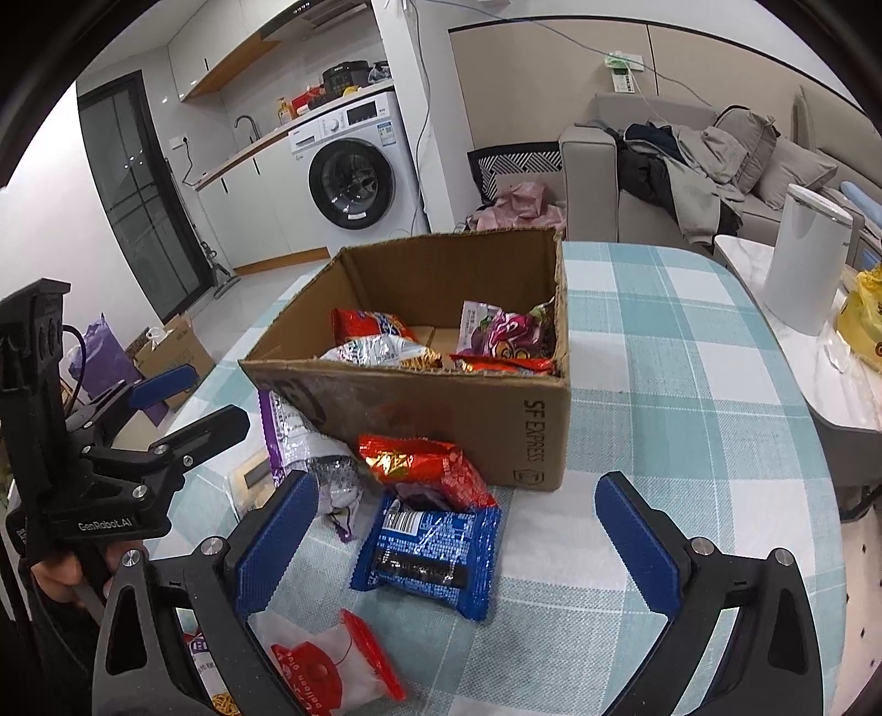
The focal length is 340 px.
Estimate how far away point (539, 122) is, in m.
1.364
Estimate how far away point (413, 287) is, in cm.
30.0
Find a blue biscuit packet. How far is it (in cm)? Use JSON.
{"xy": [439, 555], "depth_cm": 15.9}
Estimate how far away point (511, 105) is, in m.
1.334
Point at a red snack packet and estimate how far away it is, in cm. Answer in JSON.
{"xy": [439, 466], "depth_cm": 16.0}
